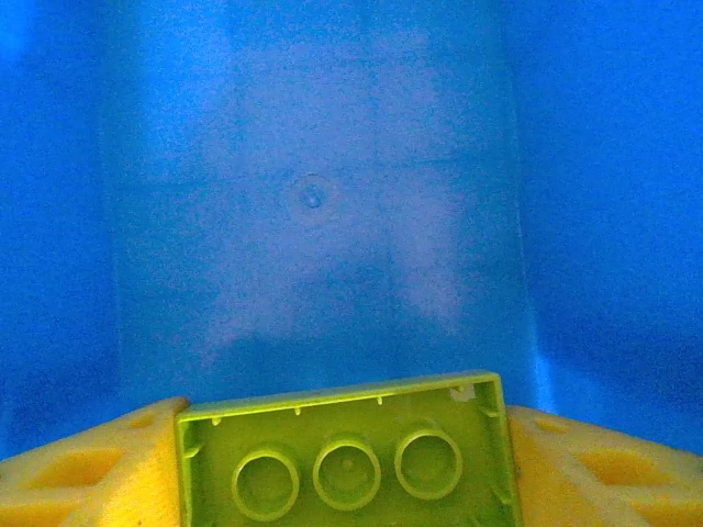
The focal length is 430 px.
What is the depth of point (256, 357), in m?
0.124
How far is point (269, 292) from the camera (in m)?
0.125
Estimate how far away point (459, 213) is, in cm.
12.6
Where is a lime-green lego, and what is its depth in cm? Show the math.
Position in the image: (413, 452)
Opposite edges: (180, 472), (510, 447)
Size in pixels = √((510 − 180)² + (472 − 447)²) = 331 px
Real size ≈ 6.2 cm
Depth = focal length × real size / size in pixels = 430 × 6.2 / 331 = 8.1 cm
